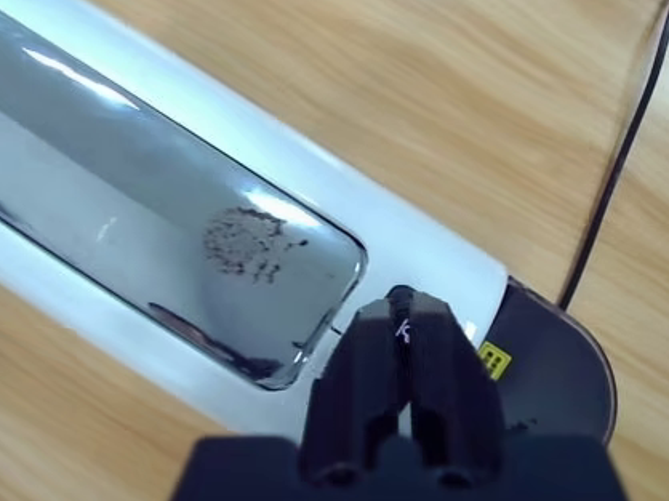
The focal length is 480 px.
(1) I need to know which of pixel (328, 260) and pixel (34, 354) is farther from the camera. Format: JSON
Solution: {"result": "pixel (34, 354)"}
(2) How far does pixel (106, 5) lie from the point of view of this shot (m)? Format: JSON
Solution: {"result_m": 0.410}
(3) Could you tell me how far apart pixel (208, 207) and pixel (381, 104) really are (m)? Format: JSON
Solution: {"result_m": 0.266}
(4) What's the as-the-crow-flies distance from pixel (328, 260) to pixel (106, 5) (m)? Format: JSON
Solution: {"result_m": 0.372}
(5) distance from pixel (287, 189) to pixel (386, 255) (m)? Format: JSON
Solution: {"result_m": 0.034}
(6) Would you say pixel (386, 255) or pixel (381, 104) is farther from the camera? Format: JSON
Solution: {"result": "pixel (381, 104)"}
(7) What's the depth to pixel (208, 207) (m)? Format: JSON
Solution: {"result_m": 0.137}
